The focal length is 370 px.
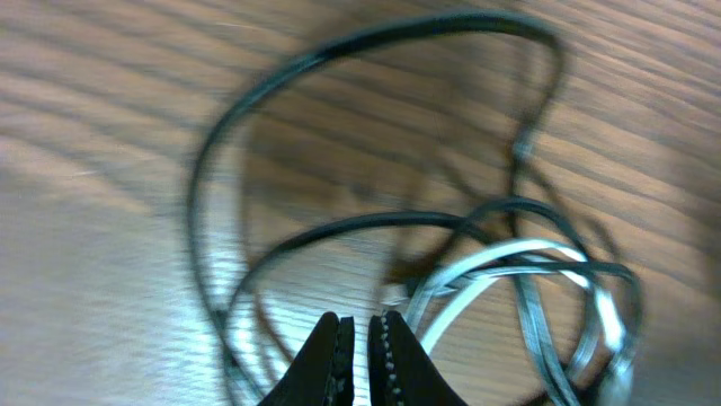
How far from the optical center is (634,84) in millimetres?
141

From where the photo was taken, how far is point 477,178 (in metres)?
0.138

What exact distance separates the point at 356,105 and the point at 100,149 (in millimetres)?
88

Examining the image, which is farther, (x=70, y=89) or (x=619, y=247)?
(x=619, y=247)

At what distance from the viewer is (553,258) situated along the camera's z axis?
145 mm

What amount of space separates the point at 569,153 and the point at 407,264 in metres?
0.076

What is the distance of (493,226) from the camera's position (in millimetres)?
141

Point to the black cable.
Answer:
(372, 40)

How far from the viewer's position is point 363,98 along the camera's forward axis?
0.130 metres

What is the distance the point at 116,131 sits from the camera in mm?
121

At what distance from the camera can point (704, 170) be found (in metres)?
0.150

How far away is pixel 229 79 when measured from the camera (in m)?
0.124

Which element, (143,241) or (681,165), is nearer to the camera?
(143,241)

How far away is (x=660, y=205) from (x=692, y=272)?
0.034m

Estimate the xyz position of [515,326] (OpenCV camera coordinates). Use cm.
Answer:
(6.2, 5.0, 14.8)

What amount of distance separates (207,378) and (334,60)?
0.410 feet

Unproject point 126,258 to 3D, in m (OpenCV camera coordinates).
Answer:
(-0.083, 0.019, 0.127)
